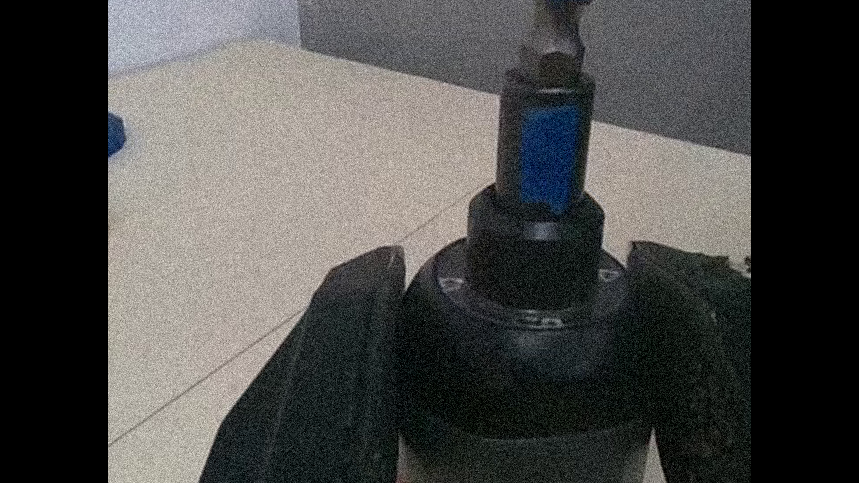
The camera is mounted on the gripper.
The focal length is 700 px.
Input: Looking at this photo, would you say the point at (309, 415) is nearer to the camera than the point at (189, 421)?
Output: yes
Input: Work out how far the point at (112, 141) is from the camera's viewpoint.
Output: roughly 47.8 cm
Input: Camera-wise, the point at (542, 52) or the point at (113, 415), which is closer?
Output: the point at (542, 52)
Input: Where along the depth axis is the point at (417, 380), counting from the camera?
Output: roughly 8.2 cm
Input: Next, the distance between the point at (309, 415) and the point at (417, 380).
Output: roughly 2.0 cm
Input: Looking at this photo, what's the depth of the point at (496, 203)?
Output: roughly 7.9 cm
